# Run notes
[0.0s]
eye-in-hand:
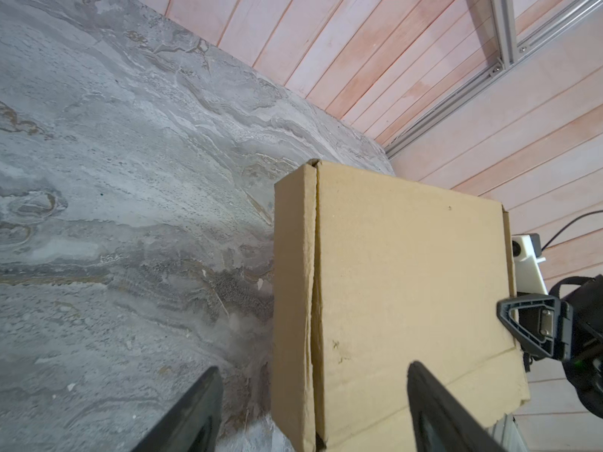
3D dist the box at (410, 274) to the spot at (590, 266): 70 cm
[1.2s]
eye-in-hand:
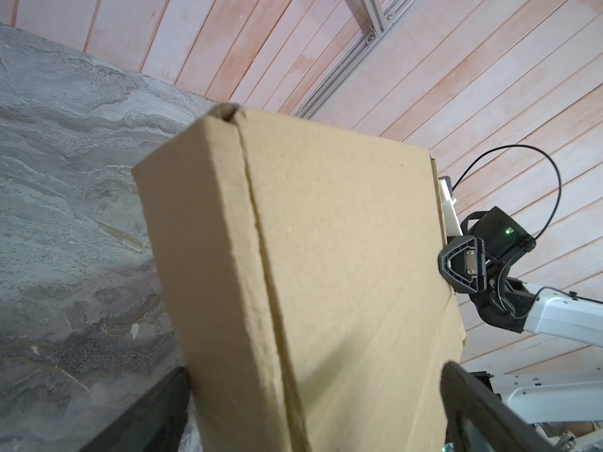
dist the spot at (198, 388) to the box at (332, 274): 6 cm
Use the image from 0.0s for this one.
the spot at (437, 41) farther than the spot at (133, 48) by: 26 cm
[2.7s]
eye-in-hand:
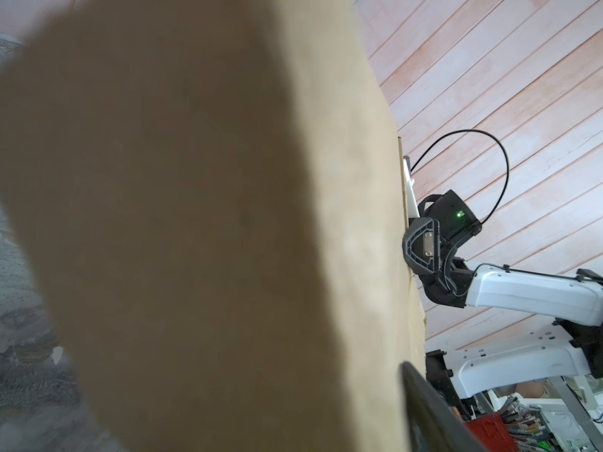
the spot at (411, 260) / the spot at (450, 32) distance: 65 cm
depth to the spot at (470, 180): 68 cm
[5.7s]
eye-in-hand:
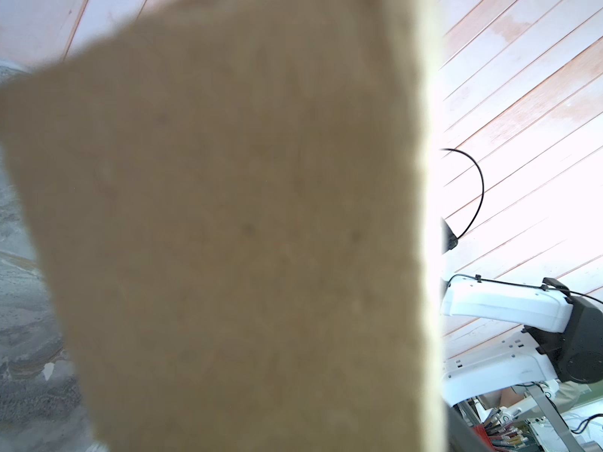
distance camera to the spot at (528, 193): 66 cm
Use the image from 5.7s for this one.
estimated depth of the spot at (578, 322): 35 cm
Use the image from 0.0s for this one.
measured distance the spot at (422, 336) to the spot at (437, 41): 64 cm
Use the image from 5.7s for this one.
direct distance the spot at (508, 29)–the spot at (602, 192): 46 cm
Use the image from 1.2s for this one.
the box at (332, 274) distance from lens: 10 cm
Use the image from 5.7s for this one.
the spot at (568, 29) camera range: 59 cm
